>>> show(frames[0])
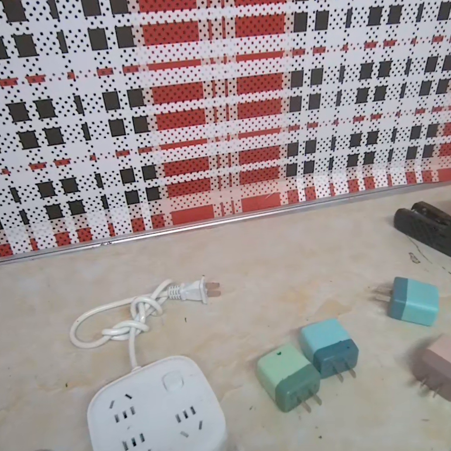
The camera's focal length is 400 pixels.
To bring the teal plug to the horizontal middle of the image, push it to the left.
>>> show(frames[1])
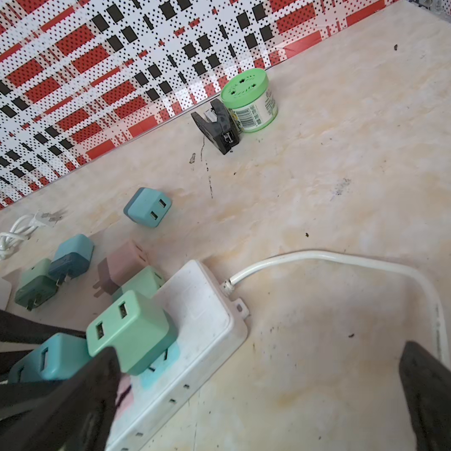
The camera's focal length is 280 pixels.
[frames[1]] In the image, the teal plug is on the left.
